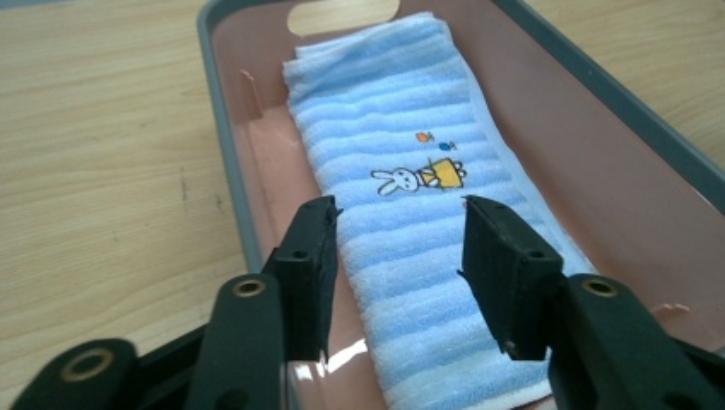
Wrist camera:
Find the pink basket and give the pixel. [224, 146]
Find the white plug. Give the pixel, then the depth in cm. Not found
So how far away from us is the blue striped towel at [411, 212] in this picture (cm)? A rough figure will do. 22
